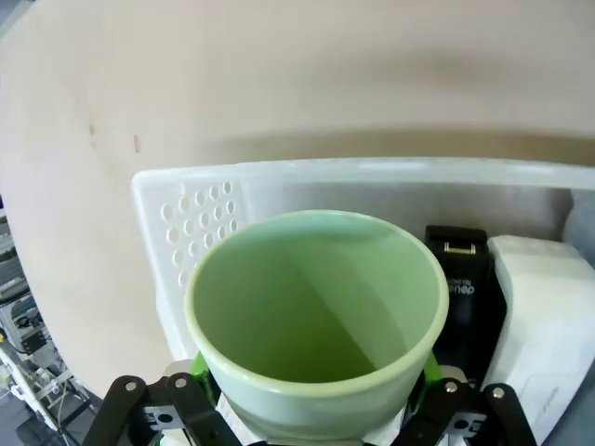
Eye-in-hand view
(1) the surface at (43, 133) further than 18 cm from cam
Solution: yep
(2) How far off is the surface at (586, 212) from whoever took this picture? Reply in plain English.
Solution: It's 10.5 cm away.
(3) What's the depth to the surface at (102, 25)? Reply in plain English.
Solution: Looks like 20.5 cm.
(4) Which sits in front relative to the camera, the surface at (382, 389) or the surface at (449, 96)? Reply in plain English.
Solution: It looks like the surface at (382, 389) is nearer.
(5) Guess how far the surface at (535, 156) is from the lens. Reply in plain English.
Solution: 13.8 cm from the camera.
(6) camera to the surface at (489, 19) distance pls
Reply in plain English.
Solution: About 12.3 cm from the camera.
